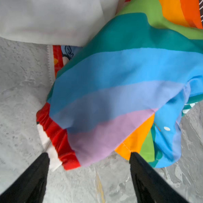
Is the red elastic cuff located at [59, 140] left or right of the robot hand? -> Left.
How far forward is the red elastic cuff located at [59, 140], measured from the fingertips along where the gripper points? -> 1.1 inches.
